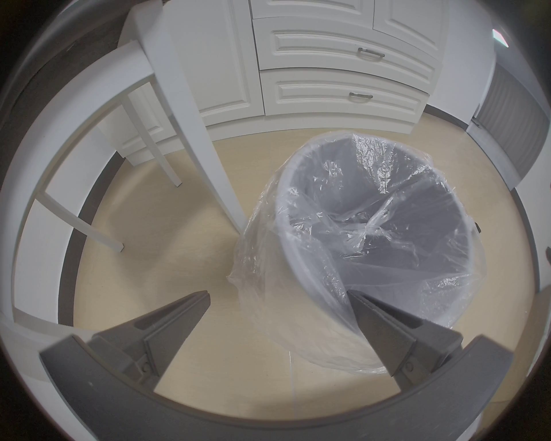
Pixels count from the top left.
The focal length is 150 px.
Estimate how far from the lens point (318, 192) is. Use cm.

~18.1 centimeters

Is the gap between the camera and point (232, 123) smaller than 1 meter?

yep

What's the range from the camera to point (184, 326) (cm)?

~6.2 centimeters

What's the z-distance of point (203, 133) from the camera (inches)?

~5.3 inches

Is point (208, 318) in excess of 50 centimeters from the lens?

nope

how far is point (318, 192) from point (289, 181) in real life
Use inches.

~2.5 inches

